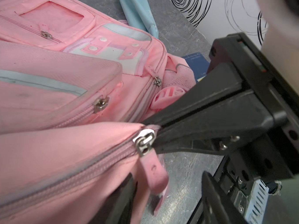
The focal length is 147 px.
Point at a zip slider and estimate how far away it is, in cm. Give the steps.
Pixel: (144, 141)
Edges: (142, 130), (162, 192)
Size in pixels = √((162 - 142)² + (192 - 130)²) = 65 px
True size ≈ 3.8 cm
Depth = focal length × true size / size in pixels = 147 × 3.8 / 65 = 8.6 cm
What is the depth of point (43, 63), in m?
0.17
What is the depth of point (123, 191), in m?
0.07
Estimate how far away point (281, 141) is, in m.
0.10
